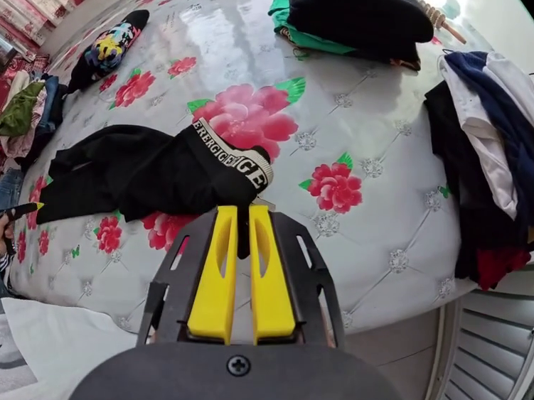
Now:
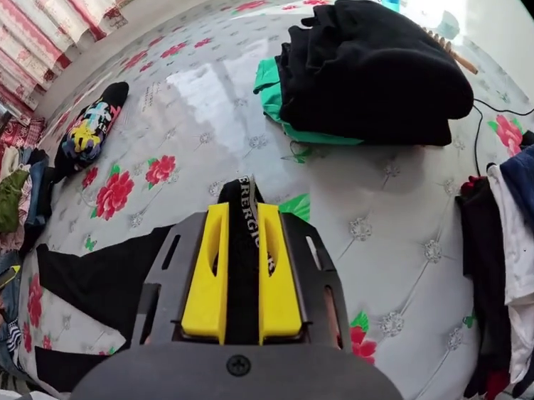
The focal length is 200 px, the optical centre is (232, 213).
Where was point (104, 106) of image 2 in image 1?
[128, 25]
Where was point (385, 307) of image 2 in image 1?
[365, 153]
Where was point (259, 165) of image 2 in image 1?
[267, 60]
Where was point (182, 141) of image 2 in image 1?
[201, 48]
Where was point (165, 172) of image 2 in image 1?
[186, 66]
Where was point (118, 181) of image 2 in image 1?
[139, 79]
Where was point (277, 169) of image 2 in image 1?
[281, 63]
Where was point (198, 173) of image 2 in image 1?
[216, 66]
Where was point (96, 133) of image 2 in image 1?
[119, 45]
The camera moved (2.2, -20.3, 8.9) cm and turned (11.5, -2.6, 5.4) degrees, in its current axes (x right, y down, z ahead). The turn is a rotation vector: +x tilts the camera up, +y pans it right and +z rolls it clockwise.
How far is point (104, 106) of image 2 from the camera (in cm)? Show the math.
In image 1: (128, 25)
Lens distortion: too large to triangulate
Depth by eye ≈ 63.8 cm
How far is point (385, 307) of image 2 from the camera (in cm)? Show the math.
In image 1: (365, 153)
Lens distortion: too large to triangulate
Depth by eye ≈ 22.2 cm
